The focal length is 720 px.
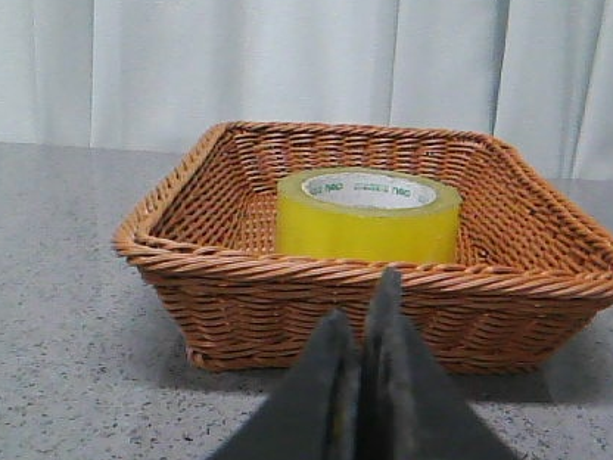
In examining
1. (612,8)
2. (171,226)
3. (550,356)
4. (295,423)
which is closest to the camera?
(295,423)

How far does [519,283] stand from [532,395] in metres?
0.07

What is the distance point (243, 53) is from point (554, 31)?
1.077 ft

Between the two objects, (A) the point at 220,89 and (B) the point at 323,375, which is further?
(A) the point at 220,89

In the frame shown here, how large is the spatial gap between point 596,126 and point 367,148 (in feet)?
1.02

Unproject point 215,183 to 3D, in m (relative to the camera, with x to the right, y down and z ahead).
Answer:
(-0.064, -0.033, 0.519)

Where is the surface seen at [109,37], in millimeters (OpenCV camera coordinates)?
(-201, -198, 763)

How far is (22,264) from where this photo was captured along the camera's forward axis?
1.567 ft

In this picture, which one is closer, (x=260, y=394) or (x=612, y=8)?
(x=260, y=394)

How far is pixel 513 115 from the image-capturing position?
2.510 ft

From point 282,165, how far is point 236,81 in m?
0.20

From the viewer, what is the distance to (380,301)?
0.12m

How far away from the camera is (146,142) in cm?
80.1

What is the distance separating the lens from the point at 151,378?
13.61 inches

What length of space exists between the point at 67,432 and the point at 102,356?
6.4 centimetres

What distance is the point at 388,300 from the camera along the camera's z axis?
0.12 m

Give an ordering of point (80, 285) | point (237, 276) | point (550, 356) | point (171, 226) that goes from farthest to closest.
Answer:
point (80, 285)
point (171, 226)
point (550, 356)
point (237, 276)

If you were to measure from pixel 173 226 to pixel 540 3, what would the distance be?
0.51 m

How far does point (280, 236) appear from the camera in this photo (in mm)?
425

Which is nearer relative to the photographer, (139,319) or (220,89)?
(139,319)

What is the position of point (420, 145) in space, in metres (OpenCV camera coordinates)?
(0.098, -0.073, 0.614)

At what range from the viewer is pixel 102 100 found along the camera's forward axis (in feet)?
2.58

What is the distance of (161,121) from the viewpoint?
0.79m
